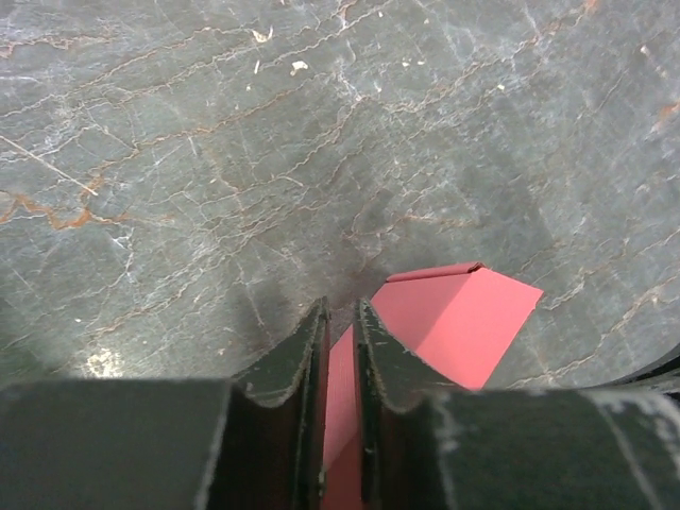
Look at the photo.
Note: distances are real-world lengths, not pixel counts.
1. Q: distance between the point at column 606, row 185 and the point at column 339, row 128?
190 mm.
2. which of the point at column 91, row 247 and the point at column 274, row 390 does the camera see from farther away
The point at column 91, row 247.
3. How far is the point at column 137, row 247 from where the picture was taken?
192 mm.
4. Of the point at column 606, row 185 and the point at column 370, row 182, which one is farther from the camera?
The point at column 606, row 185.
